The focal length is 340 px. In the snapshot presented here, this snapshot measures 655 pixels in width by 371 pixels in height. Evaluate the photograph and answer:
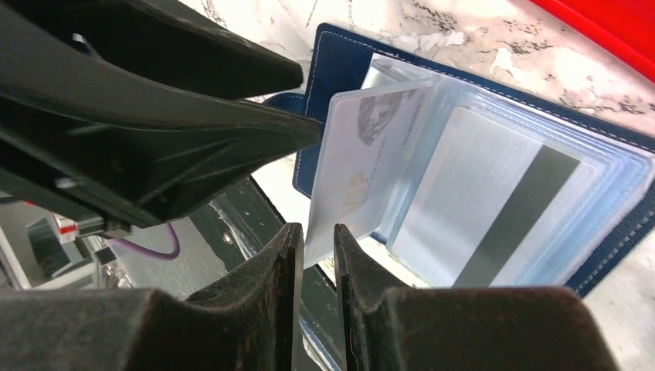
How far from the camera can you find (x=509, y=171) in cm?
13.3

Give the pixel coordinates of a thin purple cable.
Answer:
[165, 256]

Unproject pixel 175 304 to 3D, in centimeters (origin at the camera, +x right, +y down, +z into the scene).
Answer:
(-1.8, 1.3, 3.8)

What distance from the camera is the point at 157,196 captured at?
0.138 metres

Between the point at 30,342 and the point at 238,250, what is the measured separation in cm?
29.0

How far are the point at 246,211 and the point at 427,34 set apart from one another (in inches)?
7.94

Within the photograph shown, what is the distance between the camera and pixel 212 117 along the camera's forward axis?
0.115m

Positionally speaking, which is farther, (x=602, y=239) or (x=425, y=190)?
(x=425, y=190)

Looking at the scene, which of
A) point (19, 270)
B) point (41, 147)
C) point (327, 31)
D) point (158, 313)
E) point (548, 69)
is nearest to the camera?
point (158, 313)

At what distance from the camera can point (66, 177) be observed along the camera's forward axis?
10.1 centimetres

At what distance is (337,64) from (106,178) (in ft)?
0.390

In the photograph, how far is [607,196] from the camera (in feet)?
0.382

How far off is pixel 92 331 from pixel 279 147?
11.9 centimetres

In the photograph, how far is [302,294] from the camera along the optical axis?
0.274m

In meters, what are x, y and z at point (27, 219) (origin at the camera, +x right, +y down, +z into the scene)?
(-1.560, 0.164, 1.710)

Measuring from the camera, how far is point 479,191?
0.143 meters

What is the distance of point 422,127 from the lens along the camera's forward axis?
156 millimetres

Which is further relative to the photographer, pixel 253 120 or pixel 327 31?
pixel 327 31
